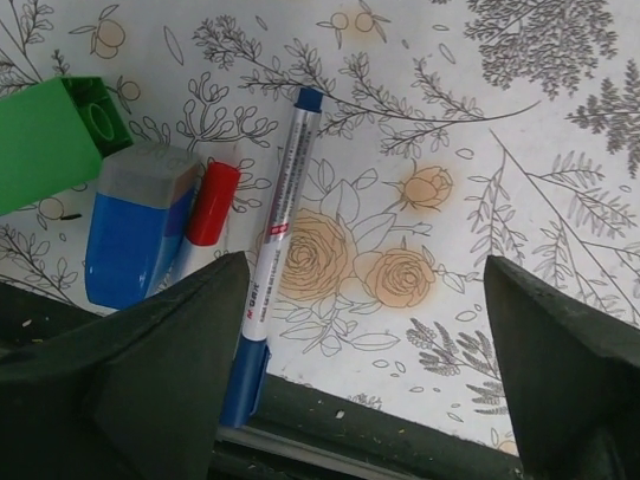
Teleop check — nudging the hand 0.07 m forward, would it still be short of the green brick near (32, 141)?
no
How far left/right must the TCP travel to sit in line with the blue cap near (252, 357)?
Close to 4.5 cm to the left.
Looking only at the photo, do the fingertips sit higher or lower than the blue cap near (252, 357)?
In the photo, the fingertips appear higher than the blue cap near (252, 357).
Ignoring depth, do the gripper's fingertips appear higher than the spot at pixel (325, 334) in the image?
Yes.
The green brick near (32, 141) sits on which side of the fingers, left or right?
Left for the green brick near (32, 141).
